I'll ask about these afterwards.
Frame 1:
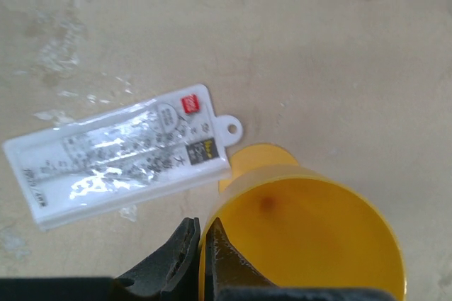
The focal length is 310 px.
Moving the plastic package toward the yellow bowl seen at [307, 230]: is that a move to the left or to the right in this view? Right
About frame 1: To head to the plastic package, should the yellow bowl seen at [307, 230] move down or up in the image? Up
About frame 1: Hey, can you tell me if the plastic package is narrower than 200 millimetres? Yes
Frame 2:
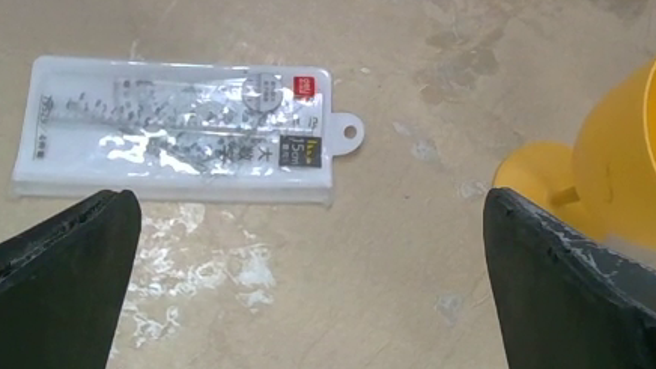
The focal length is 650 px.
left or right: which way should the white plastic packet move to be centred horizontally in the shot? Right
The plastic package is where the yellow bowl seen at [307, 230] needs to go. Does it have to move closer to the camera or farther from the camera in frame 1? Farther
